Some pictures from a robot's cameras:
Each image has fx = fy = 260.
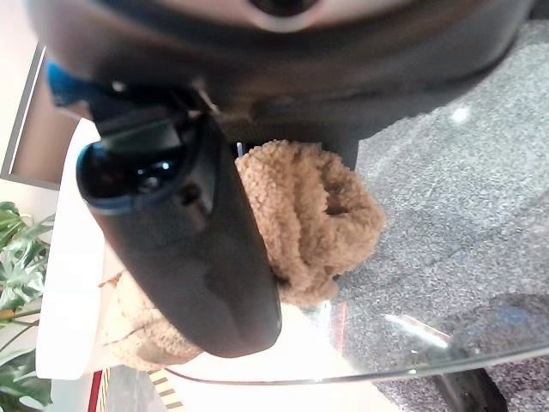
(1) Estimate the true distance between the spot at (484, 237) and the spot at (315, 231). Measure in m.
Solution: 0.409
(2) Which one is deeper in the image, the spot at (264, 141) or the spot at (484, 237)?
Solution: spot at (484, 237)
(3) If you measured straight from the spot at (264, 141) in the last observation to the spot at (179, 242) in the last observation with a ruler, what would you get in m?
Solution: 0.038
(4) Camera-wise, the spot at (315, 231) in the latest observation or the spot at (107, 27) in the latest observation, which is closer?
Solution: spot at (107, 27) in the latest observation
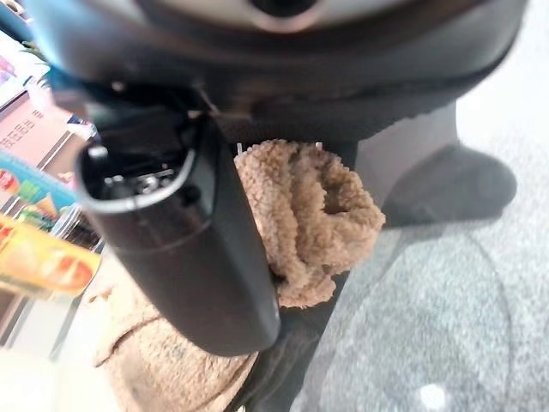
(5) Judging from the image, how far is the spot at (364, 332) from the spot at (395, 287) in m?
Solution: 0.093
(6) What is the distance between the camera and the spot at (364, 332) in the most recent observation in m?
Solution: 0.436
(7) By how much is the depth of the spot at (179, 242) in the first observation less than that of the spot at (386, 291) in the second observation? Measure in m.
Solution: 0.388
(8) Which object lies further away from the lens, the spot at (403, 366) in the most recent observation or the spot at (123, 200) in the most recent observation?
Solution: spot at (403, 366) in the most recent observation
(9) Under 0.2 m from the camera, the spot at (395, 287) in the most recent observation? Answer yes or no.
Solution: No.
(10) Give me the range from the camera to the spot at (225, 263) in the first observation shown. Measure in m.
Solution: 0.071
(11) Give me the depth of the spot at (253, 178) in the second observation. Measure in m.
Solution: 0.089
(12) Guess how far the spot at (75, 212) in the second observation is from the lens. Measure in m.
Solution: 0.510
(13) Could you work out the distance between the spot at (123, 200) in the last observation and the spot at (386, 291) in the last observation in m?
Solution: 0.477
